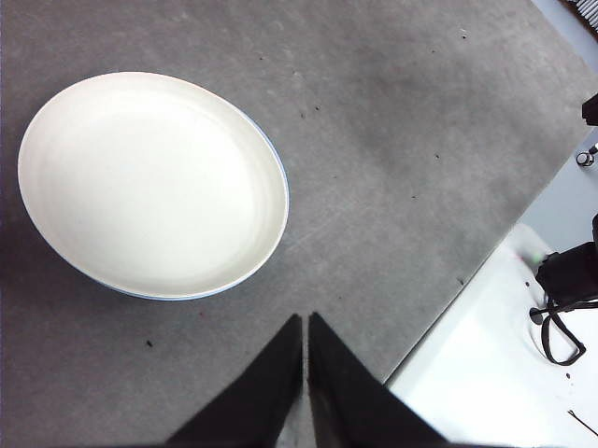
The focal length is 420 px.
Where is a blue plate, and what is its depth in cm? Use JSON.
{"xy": [277, 163], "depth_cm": 39.5}
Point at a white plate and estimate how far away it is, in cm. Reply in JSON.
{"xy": [150, 182], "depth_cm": 35.8}
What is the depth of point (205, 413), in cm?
7.5
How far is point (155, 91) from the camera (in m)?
0.376
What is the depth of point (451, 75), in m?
0.617
